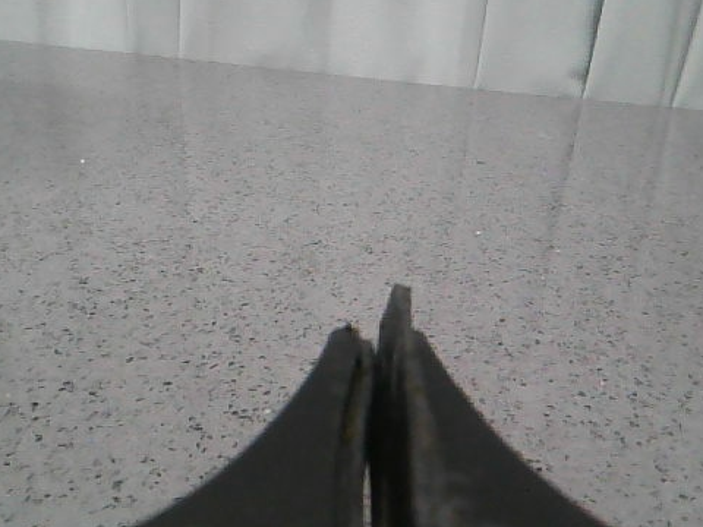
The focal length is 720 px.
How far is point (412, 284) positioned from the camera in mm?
343

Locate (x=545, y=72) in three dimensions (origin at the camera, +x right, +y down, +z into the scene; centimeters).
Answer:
(20.5, -20.2, 74.2)

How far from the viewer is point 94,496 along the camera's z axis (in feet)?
0.706

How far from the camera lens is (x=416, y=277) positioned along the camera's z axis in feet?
1.153

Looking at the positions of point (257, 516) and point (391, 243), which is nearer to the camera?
point (257, 516)

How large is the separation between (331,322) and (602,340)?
0.117m

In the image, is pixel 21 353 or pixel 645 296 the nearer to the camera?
pixel 21 353

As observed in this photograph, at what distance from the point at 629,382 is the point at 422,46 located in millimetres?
539

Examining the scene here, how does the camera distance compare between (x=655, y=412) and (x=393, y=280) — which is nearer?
(x=655, y=412)

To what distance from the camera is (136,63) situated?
737 mm

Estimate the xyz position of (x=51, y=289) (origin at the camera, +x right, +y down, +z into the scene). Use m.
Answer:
(-0.129, 0.011, 0.319)

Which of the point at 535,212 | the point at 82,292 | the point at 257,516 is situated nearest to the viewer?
the point at 257,516

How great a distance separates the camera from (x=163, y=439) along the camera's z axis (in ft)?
0.781

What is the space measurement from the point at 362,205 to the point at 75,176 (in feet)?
0.570

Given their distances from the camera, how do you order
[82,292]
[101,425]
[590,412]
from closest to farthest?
[101,425], [590,412], [82,292]

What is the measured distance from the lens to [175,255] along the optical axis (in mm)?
355

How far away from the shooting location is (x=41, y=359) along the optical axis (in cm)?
27.3

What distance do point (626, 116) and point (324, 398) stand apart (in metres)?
0.672

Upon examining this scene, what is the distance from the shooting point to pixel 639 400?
271 mm

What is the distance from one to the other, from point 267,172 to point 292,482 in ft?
1.344

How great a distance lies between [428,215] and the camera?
424 millimetres

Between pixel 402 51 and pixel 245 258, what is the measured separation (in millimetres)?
462

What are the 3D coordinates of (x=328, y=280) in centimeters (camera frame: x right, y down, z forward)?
(-1.1, 0.8, 34.2)
